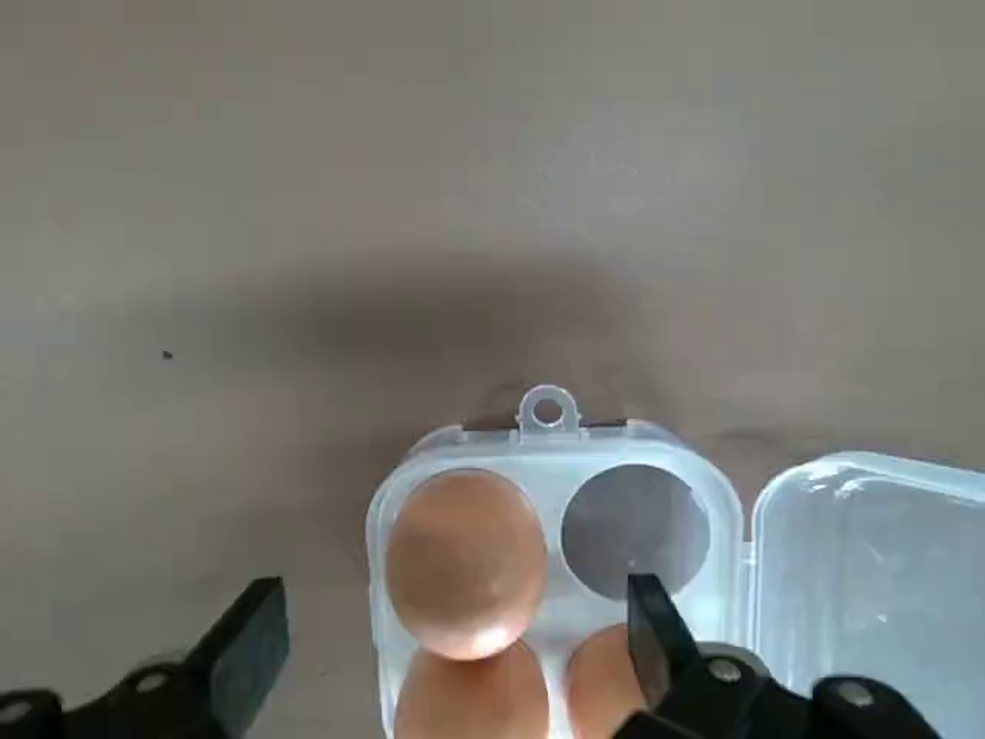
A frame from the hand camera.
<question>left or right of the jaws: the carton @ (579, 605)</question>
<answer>Right.</answer>
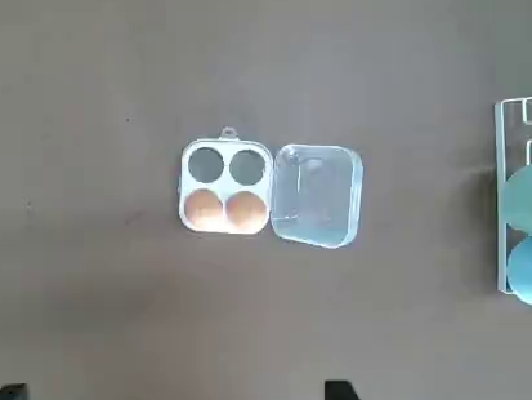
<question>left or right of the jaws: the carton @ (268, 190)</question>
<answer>Right.</answer>
